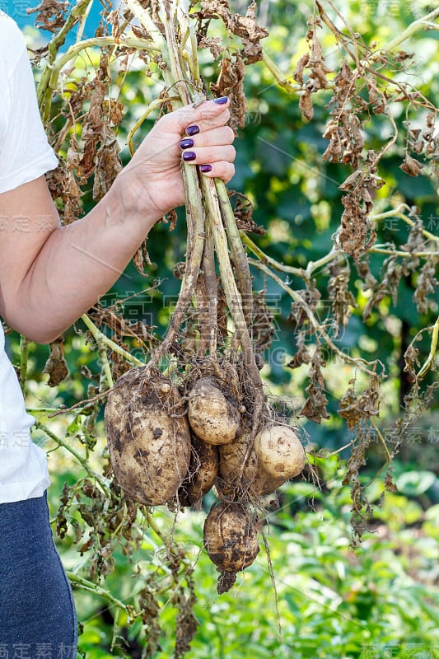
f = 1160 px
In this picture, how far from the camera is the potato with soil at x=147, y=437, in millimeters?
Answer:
The potato with soil at x=147, y=437 sits about 1147 mm away.
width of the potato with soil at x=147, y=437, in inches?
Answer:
I'd say 3.2 in.
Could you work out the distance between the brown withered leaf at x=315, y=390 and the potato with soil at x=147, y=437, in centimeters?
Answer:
Approximately 34.4 cm.
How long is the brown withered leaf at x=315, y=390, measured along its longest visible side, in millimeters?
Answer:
Maybe 96 mm.
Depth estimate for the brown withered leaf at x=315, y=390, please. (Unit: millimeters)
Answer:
I'd say 1432 mm.
